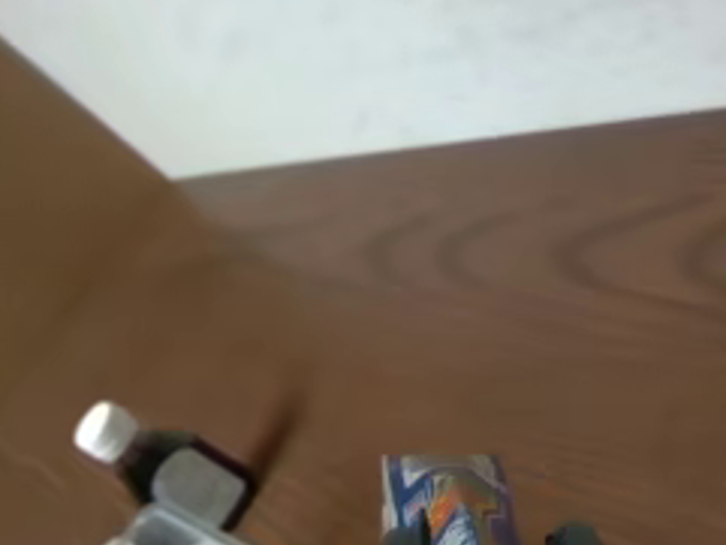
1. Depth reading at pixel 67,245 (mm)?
About 1123 mm
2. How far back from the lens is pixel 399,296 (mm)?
About 664 mm
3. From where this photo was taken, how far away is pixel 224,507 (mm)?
About 629 mm
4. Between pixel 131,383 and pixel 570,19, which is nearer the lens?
Pixel 570,19
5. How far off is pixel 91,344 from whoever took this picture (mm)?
About 1015 mm
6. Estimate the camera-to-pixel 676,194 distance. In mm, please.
About 524 mm
